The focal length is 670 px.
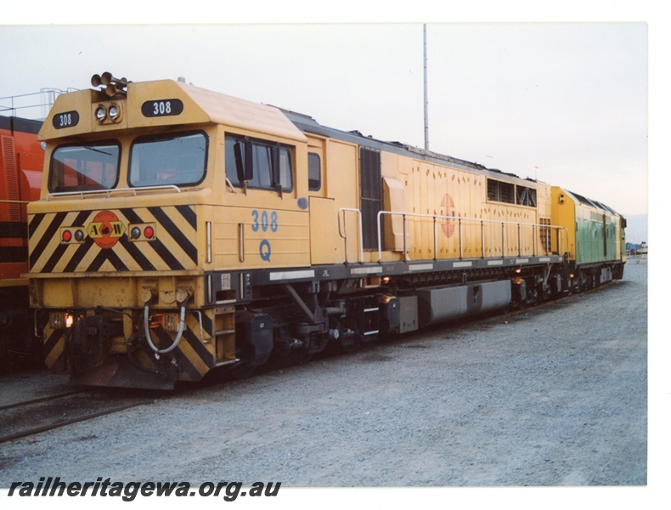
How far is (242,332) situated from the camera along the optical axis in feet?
24.8

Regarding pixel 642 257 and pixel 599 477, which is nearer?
pixel 599 477

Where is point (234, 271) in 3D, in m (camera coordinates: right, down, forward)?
(-1.10, 0.18, 7.28)

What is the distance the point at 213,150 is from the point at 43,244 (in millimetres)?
2376

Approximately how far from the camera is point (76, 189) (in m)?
7.82

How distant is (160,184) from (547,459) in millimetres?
4810

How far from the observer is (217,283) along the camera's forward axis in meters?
7.01

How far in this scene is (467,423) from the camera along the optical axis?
19.7 feet

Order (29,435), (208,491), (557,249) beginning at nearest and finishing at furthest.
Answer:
(208,491) → (29,435) → (557,249)

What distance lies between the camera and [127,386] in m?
7.11

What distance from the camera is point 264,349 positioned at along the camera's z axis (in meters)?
7.75

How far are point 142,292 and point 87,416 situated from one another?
1.39 metres

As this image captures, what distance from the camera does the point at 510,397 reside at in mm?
6988

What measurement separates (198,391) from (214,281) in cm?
136

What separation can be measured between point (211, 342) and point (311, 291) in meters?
1.99

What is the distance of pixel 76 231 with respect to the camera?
7484 mm

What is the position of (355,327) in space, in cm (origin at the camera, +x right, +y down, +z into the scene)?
(30, 110, 1005)

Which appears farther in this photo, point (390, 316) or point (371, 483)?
point (390, 316)

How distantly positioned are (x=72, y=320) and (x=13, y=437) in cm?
190

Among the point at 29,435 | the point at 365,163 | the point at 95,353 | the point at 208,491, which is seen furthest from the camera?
the point at 365,163

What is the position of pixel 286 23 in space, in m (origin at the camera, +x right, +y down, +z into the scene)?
(-0.41, -1.96, 5.62)

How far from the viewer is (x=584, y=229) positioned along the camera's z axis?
70.4 ft

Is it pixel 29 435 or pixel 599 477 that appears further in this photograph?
pixel 29 435
